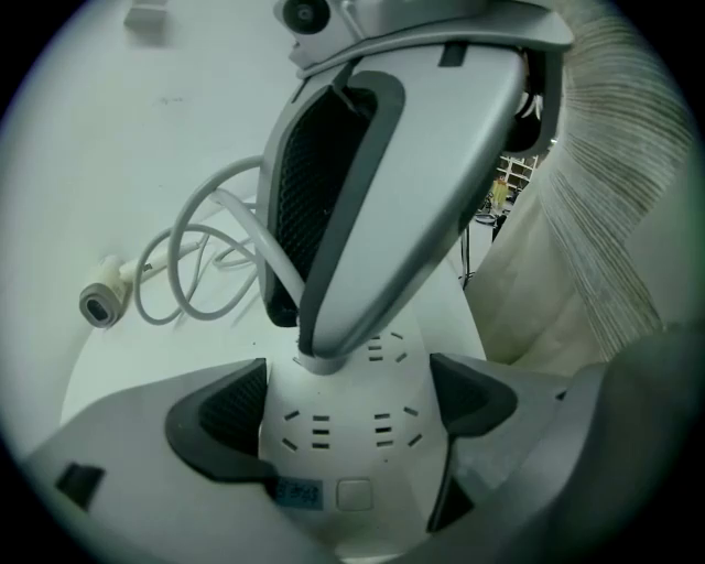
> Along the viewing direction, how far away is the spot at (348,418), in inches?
The depth is 2.7 inches.
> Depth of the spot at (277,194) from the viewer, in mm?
That's 73 millimetres.
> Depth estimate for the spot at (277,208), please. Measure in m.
The spot at (277,208) sits about 0.073 metres away.
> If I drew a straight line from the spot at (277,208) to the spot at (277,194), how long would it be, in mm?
Somewhere around 8 millimetres.
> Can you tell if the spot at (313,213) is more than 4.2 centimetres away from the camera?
yes
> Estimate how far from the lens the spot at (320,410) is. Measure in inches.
Roughly 2.8 inches.
